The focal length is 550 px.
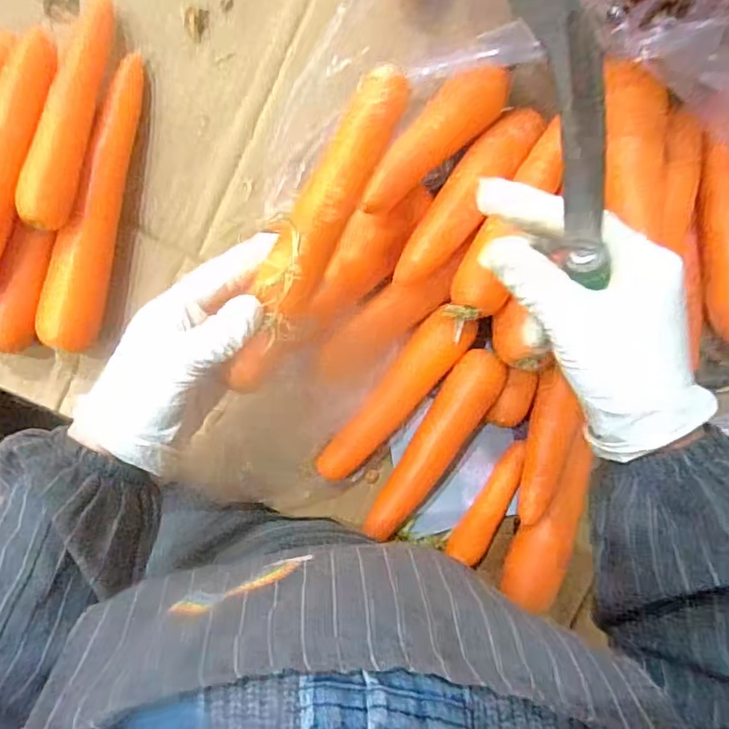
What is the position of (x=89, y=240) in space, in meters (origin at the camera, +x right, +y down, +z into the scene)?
(-0.189, -0.082, 0.379)

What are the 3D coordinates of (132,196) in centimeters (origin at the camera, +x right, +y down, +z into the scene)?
(-17.1, -11.9, 41.2)

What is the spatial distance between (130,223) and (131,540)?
239mm

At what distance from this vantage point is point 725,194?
42.5cm

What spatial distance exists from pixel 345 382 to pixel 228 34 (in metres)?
0.261

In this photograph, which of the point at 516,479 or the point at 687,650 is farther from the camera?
the point at 516,479

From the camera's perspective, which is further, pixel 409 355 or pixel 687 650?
pixel 409 355

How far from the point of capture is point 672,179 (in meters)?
0.405

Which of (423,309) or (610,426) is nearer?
(610,426)

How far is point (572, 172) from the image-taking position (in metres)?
0.253

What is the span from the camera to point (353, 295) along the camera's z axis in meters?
0.398

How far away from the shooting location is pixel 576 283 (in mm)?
279

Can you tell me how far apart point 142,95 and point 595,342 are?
345 millimetres

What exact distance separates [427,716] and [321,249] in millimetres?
212

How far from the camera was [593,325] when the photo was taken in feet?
0.912

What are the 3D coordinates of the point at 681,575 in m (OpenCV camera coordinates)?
(0.142, 0.098, 0.253)

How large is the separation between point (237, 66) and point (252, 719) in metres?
0.425

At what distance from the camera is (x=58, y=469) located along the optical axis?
25.1 cm

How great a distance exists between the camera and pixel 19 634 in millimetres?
241

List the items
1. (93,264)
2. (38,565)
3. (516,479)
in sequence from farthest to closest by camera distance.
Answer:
(516,479)
(93,264)
(38,565)

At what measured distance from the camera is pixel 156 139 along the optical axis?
0.419 m

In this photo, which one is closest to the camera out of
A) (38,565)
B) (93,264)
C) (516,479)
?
(38,565)

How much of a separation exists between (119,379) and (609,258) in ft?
0.815
